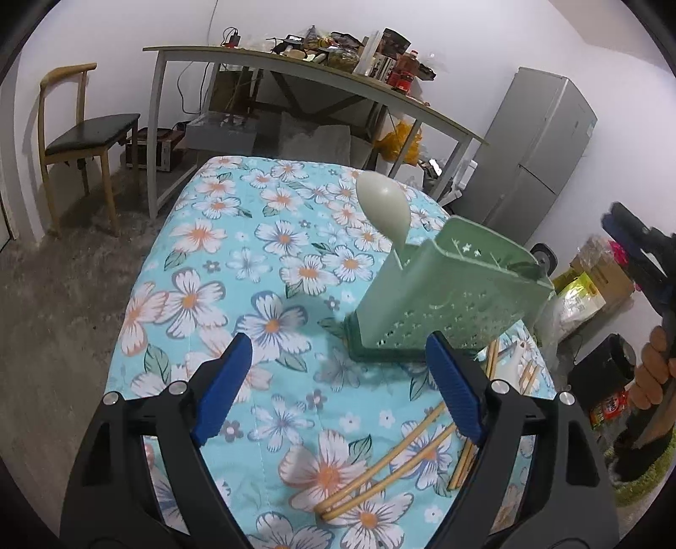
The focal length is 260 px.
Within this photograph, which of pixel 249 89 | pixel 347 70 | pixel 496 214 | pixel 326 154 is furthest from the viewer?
pixel 496 214

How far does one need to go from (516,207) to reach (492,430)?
220.0cm

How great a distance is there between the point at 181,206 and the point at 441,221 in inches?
20.22

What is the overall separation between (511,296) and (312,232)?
260 mm

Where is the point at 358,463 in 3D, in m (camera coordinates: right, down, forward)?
(0.015, 0.152, 0.160)

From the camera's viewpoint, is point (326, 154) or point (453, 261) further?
point (326, 154)

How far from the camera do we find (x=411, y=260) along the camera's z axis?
0.176 metres

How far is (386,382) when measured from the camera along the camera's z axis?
22.5 centimetres

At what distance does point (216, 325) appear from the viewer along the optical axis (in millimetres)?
205

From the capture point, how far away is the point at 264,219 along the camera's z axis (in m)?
0.339

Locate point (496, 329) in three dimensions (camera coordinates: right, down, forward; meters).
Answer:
(0.177, 0.069, 0.249)

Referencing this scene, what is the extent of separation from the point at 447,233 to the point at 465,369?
0.169 metres

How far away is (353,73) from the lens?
0.941 meters

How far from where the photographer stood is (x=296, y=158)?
112.7 cm

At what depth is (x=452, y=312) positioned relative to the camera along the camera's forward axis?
0.669 ft

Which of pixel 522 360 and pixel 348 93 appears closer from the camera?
pixel 522 360

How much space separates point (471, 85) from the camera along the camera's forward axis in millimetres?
1573
